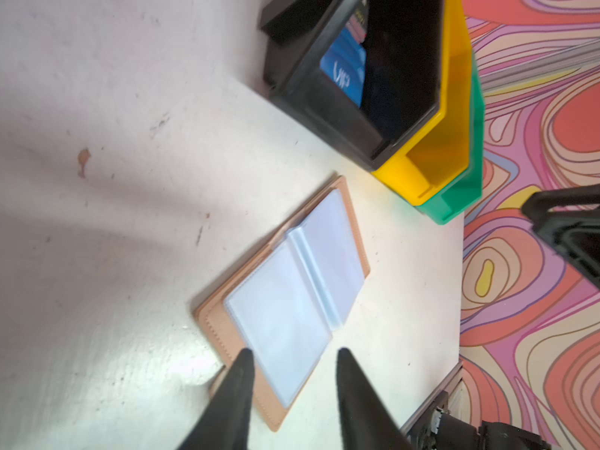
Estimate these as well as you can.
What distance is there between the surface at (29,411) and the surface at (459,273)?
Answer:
The 3D distance between the surface at (29,411) and the surface at (459,273) comes to 745 mm.
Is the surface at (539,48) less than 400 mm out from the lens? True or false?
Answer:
False
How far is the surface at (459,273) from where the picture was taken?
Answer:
Seen from the camera, the surface at (459,273) lies at a depth of 642 mm.
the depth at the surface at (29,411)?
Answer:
The depth of the surface at (29,411) is 88 mm.
